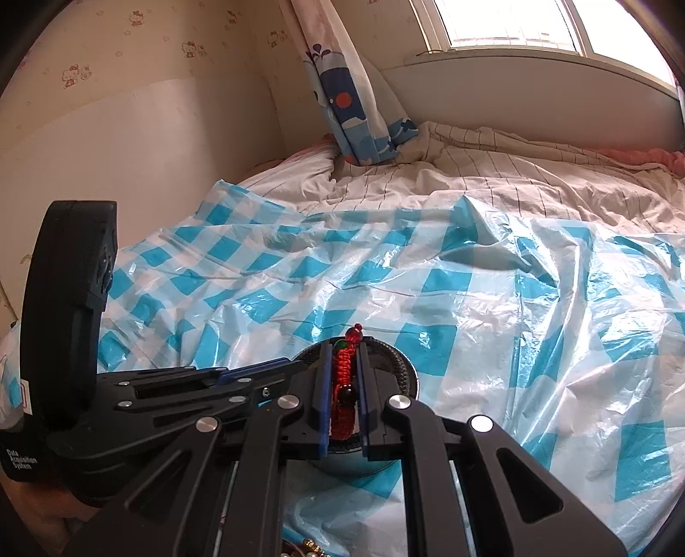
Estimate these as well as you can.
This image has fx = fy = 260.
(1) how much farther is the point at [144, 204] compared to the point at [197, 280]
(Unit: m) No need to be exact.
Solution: 0.20 metres
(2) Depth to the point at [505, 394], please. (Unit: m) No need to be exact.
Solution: 0.16 metres
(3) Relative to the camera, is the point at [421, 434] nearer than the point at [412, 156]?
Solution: yes
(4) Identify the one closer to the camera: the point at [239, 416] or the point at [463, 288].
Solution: the point at [239, 416]
